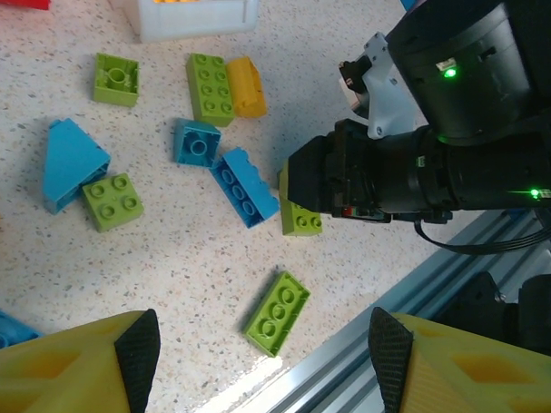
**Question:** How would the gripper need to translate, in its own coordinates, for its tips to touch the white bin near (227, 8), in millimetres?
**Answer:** Left 37 mm, up 84 mm, forward 300 mm

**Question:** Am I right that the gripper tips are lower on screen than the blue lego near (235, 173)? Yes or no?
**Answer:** Yes

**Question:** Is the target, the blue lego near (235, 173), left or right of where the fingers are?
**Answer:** Left

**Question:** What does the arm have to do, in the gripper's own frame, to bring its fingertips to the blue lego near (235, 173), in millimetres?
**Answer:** Left 25 mm, down 38 mm, forward 197 mm

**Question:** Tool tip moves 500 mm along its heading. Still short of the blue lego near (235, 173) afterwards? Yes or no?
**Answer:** No

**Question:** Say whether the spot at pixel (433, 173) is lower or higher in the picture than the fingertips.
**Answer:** Higher

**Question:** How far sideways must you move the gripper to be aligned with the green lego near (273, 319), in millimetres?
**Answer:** Right 7 mm

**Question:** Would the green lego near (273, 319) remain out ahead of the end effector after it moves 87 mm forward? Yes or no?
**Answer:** Yes

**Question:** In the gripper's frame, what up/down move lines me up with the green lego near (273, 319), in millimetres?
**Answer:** Down 144 mm

